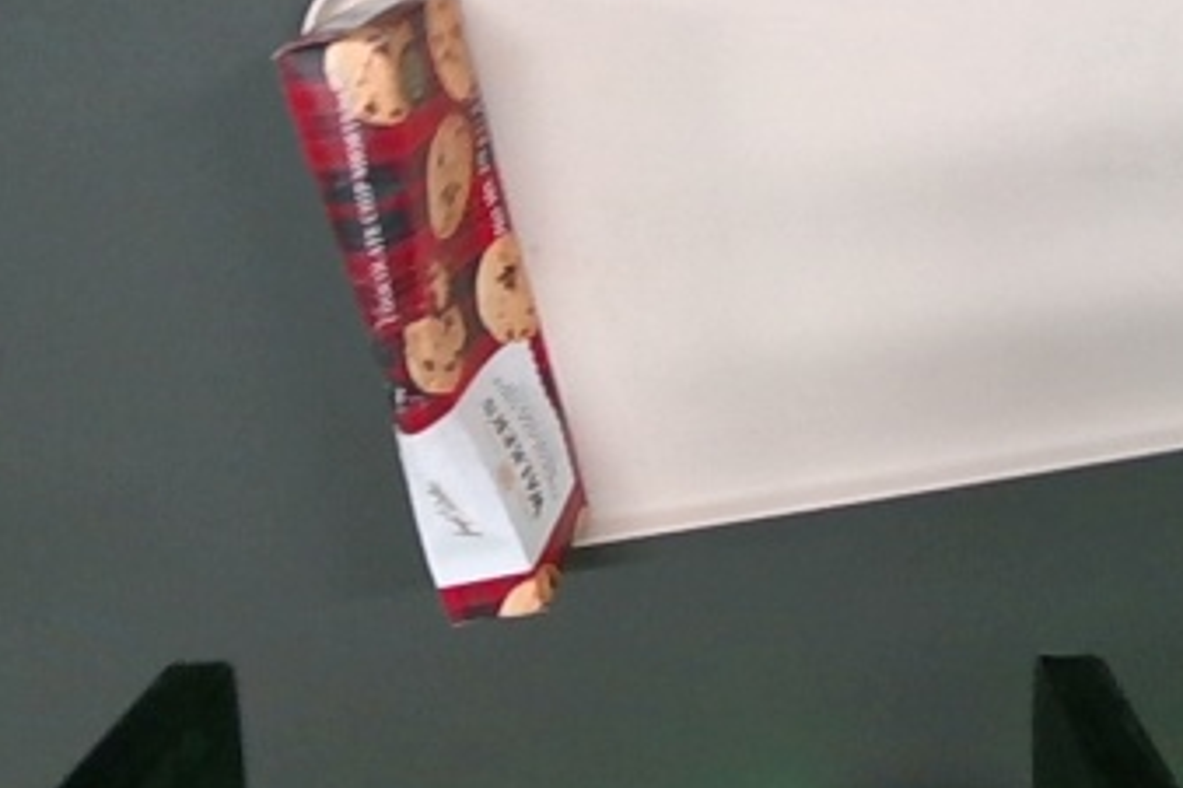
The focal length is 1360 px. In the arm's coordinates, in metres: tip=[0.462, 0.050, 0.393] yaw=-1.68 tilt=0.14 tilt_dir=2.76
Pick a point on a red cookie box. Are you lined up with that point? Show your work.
Red cookie box: at (379, 85)
Where the gripper would land: (719, 105)
Offset right in the picture ≈ -0.098 m
Offset up in the picture ≈ 0.021 m
Picture right, in the arm's axes = (cos(yaw), sin(yaw)) = (cos(-1.68), sin(-1.68)) = (-0.109, -0.994)
Picture up, in the arm's axes = (-sin(yaw), cos(yaw)) = (0.994, -0.109)
Move = offset right × picture right + offset up × picture up = -0.098 × (-0.109, -0.994) + 0.021 × (0.994, -0.109) = (0.032, 0.095) m
Target = tip + move = (0.462, 0.050) + (0.032, 0.095) = (0.494, 0.145) m
Length of the move = √(0.032² + 0.095²) = 0.100 m
Lined up (within 0.02 m)? 0.100 ≥ 0.02, so no
